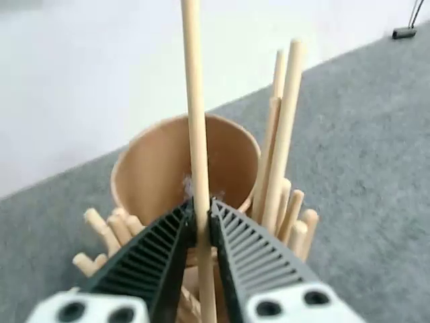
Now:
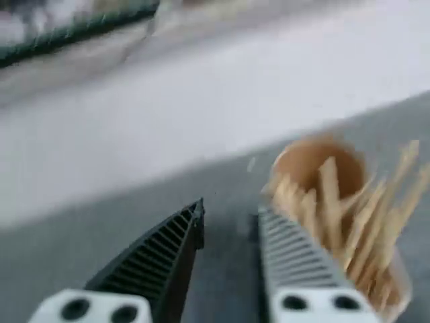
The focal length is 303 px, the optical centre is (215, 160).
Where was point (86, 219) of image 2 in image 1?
out of view
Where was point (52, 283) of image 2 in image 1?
out of view
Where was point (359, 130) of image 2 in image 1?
[257, 110]
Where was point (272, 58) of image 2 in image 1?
[143, 20]
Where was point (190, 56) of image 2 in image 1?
[19, 13]
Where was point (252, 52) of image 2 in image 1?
[115, 10]
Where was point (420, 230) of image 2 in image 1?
[328, 221]
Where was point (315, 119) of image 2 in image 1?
[208, 100]
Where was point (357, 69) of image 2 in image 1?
[248, 39]
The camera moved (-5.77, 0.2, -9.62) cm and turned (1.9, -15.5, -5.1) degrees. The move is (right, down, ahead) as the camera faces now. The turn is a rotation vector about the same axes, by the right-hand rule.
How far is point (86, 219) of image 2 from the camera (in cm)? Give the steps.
Same point in image 1: out of view, so can't triangulate
Depth by eye ≈ 53.3 cm
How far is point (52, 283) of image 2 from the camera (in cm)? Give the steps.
Same point in image 1: out of view, so can't triangulate
Depth by eye ≈ 44.3 cm
